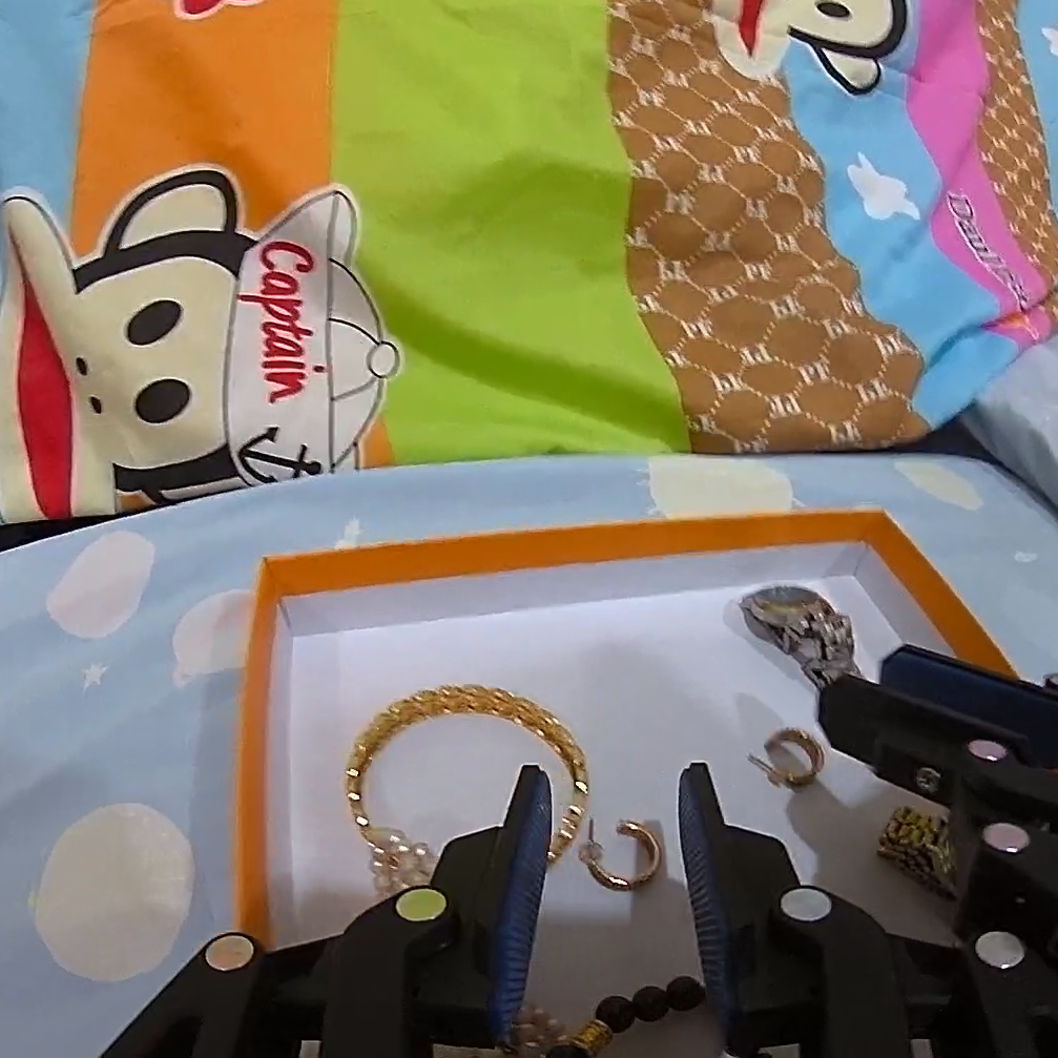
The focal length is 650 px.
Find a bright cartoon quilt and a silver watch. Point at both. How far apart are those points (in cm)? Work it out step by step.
Bright cartoon quilt: pixel (456, 195), depth ≈ 24.9 cm
Silver watch: pixel (797, 621), depth ≈ 19.6 cm
Offset in the image plane ≈ 23.6 cm
Depth offset = 24.9 − 19.6 = 5.3 cm
Total distance = √(offset in the image plane² + depth offset²) = √(23.6² + 5.3²) = 24.2 cm
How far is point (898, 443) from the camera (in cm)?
32.9
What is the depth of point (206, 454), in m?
0.227
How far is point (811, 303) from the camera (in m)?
0.314
